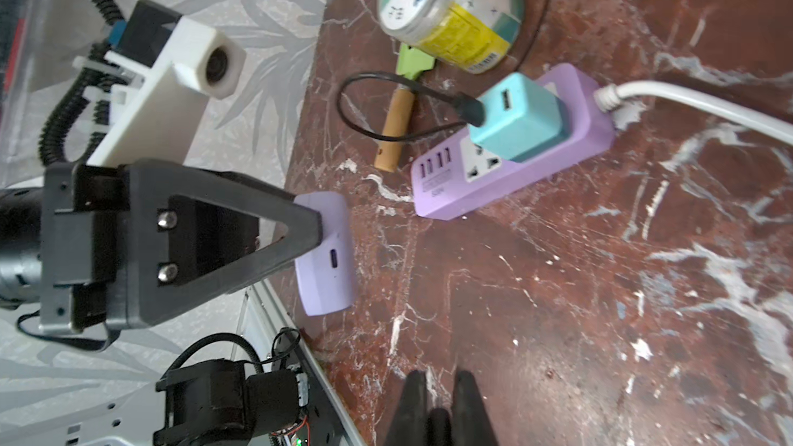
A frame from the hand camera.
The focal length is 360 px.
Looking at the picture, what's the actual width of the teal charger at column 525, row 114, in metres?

Just about 0.049 m.

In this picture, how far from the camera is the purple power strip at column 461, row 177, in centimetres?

The purple power strip at column 461, row 177 sits about 27.5 cm away.

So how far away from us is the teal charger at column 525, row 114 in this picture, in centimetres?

18.5 cm, roughly.

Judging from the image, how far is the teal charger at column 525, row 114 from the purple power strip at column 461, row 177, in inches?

Around 3.9 in, point to point.

